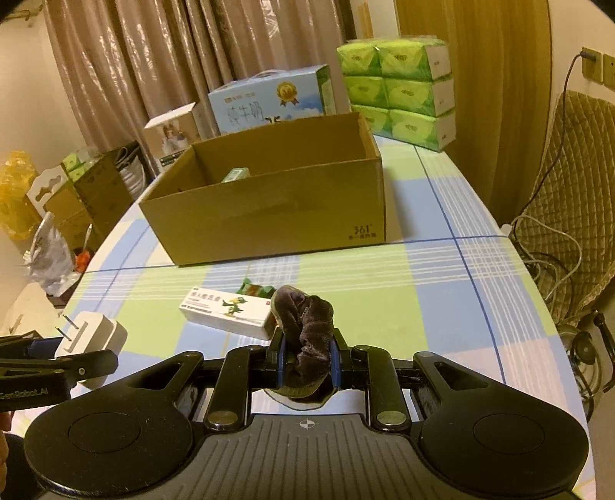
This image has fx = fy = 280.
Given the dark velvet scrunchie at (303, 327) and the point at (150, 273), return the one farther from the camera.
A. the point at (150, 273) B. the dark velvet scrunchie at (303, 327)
A.
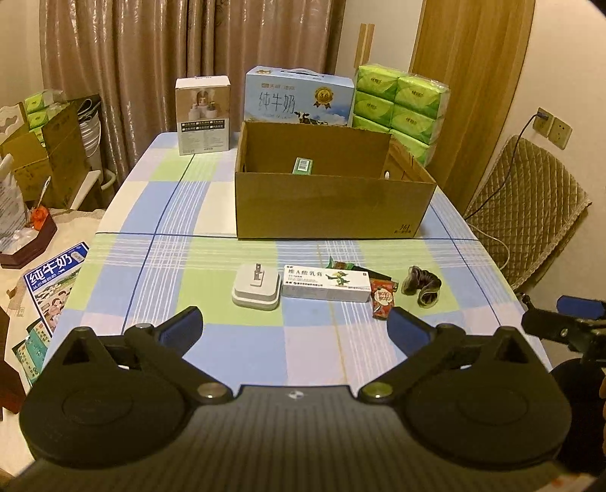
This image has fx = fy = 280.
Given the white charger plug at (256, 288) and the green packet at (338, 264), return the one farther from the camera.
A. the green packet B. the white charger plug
A.
